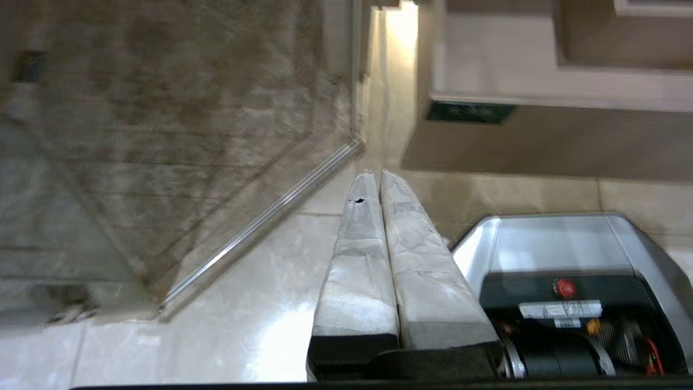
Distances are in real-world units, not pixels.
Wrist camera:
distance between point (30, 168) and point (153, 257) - 37.8 cm.
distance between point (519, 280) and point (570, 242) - 10.5 cm.
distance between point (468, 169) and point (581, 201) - 42.1 cm.
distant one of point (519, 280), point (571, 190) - Point (571, 190).
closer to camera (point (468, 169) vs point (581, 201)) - Point (468, 169).
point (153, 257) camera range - 75.9 cm.
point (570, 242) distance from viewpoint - 54.5 cm.
